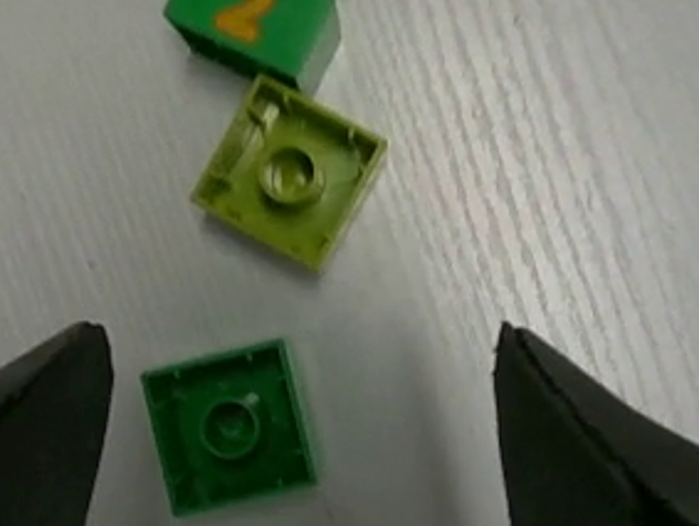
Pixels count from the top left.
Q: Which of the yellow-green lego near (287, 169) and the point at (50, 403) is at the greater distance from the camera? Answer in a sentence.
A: Seen from the camera, of the yellow-green lego near (287, 169) and the point at (50, 403) the further one is the yellow-green lego near (287, 169).
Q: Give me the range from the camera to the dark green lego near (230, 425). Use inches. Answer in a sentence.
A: The distance from the camera to the dark green lego near (230, 425) is 8.3 inches.
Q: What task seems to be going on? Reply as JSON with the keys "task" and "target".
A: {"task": "picking up a toy brick", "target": "probably the dark green brick between the gripper fingers"}
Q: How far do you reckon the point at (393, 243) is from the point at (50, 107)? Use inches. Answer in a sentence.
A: The estimated distance from the point at (50, 107) to the point at (393, 243) is 3.5 inches.
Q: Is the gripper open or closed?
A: The gripper is open.
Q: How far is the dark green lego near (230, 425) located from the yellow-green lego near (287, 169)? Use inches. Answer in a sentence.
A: A string stretched from the dark green lego near (230, 425) to the yellow-green lego near (287, 169) would measure 2.3 inches.
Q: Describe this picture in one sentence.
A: Two square toy bricks, one yellow-green and one dark green, lie on a pale grained surface near a green block with an orange marking, with dark gripper fingers at the lower left and right.
